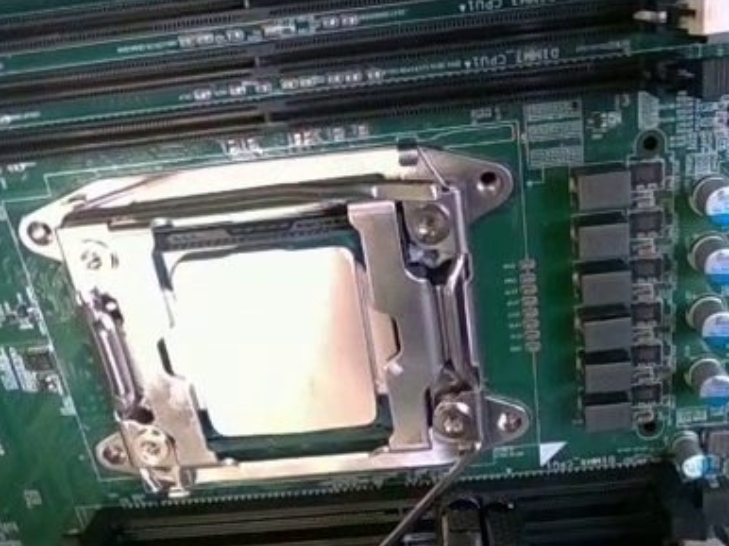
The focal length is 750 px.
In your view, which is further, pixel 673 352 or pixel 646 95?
pixel 673 352

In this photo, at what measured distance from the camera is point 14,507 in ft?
0.625

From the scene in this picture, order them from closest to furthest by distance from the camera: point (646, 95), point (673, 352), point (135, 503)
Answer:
point (646, 95), point (673, 352), point (135, 503)

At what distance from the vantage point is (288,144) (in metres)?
0.147

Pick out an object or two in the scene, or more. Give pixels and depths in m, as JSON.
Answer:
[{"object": "metal socket bracket", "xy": [431, 305], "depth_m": 0.152}, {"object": "cpu", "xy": [276, 339], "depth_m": 0.157}, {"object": "thin lever", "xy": [399, 529], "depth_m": 0.174}]

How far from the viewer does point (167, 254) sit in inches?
6.08

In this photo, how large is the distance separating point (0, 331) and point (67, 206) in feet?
0.120

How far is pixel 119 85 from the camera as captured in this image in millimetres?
145

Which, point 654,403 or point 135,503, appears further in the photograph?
point 135,503

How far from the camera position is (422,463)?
17.3cm

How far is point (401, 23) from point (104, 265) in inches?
3.03

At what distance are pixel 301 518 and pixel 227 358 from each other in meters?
0.048

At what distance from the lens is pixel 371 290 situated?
151mm

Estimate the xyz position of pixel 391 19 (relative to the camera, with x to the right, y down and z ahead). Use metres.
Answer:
(0.005, -0.046, 0.136)

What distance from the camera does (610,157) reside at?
0.144m

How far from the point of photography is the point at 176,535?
0.612ft

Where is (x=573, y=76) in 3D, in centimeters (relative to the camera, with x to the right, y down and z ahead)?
(3.8, -3.6, 13.4)

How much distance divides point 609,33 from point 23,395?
150mm
